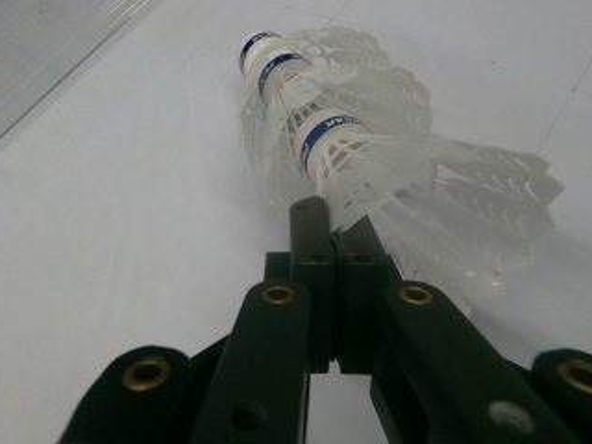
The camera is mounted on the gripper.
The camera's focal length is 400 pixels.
Q1. Check the photo: how much farther is the surface at x=12, y=248 than the surface at x=184, y=308, in centimeters? Number only.
A1. 3.3

Q2. What is the depth value of the surface at x=228, y=191, in centimeters? Number only.
A2. 18.0

Q3. From the camera's point of view, which is nearer: the surface at x=208, y=32 or the surface at x=435, y=32?
A3. surface at x=435, y=32

Q4. Distance of the surface at x=515, y=197 from the lens, in centimeters? Number only.
A4. 12.3

